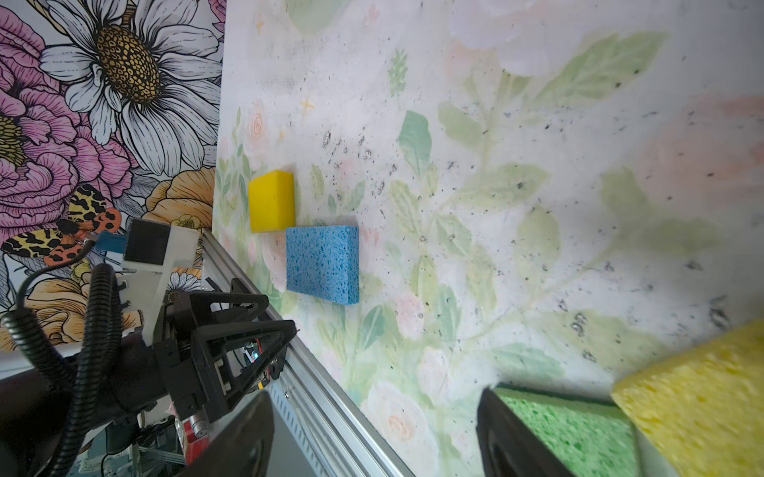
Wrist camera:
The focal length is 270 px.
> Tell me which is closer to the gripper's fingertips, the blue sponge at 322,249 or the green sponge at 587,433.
the green sponge
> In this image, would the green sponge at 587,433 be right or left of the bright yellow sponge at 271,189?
right
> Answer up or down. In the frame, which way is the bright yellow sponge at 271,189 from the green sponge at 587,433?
up
